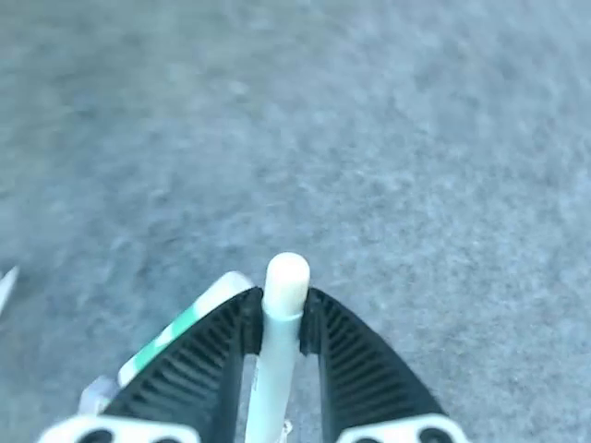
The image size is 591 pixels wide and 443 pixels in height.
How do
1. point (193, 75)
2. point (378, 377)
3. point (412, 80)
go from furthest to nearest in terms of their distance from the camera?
point (193, 75)
point (412, 80)
point (378, 377)

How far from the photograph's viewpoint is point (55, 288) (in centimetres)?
22.9

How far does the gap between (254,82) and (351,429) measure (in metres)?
0.151

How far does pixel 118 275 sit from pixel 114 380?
0.061 metres

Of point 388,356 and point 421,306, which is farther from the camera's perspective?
point 421,306

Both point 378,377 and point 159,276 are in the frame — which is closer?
point 378,377

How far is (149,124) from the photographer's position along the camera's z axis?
0.201m

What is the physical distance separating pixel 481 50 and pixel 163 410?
0.163m

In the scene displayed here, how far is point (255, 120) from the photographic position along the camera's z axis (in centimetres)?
18.8

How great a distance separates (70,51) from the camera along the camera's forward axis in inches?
7.96

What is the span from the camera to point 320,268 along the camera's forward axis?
0.193 m

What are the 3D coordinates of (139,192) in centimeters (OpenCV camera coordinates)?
(-8.3, -1.5, 20.8)

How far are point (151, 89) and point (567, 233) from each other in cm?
19.2

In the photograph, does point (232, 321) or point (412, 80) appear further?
point (412, 80)

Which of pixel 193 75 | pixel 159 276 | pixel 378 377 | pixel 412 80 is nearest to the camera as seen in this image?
pixel 378 377

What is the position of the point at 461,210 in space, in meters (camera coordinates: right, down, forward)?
(0.065, -0.005, 0.175)

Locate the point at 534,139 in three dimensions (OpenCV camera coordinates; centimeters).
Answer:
(9.0, -3.2, 16.4)

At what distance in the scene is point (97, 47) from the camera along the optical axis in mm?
199

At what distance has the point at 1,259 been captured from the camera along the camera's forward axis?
0.234 metres

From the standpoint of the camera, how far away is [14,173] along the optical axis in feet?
0.730

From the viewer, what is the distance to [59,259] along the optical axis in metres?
0.226

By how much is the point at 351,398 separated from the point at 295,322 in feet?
0.129

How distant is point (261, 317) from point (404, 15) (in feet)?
0.428
